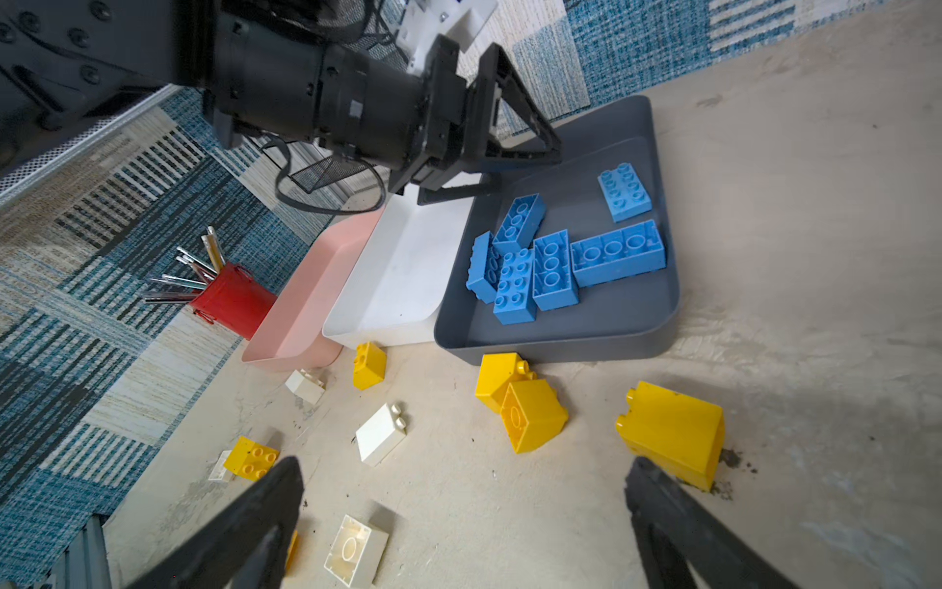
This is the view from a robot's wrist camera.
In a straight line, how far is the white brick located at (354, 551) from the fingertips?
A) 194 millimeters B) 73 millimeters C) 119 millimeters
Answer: A
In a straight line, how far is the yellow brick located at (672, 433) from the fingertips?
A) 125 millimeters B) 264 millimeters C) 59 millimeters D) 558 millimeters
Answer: A
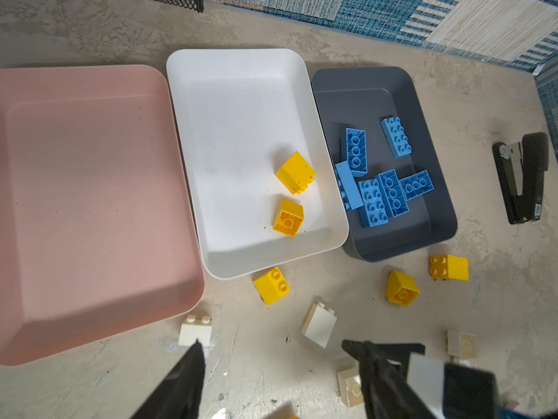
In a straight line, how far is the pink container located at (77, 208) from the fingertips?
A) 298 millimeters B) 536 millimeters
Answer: A
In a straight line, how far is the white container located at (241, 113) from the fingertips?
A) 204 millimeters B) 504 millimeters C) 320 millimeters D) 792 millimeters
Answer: C
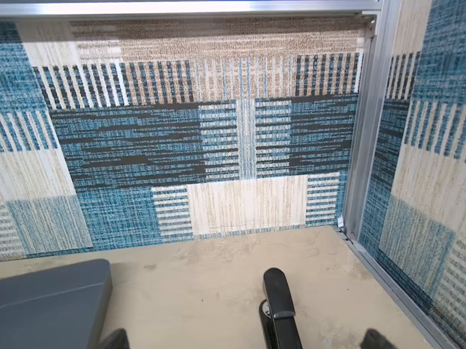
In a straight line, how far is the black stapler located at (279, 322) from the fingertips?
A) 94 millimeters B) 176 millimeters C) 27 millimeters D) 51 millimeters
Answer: B
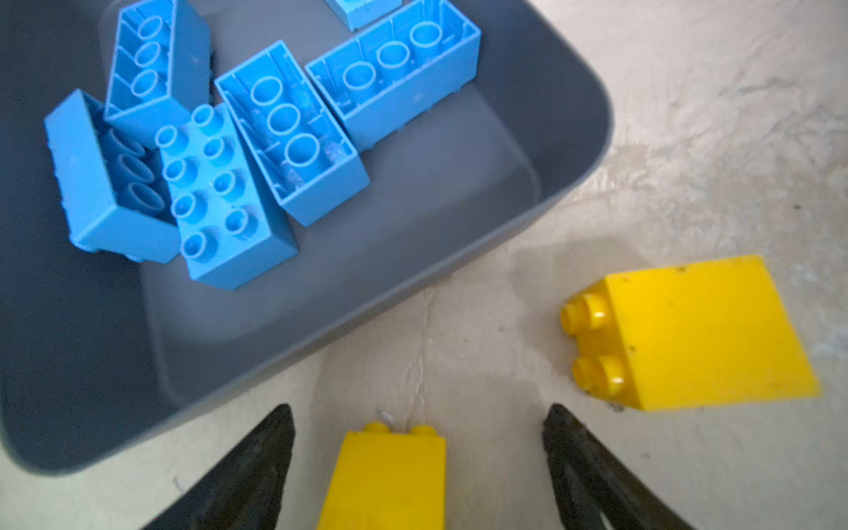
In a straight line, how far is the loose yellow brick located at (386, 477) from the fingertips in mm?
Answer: 16 millimeters.
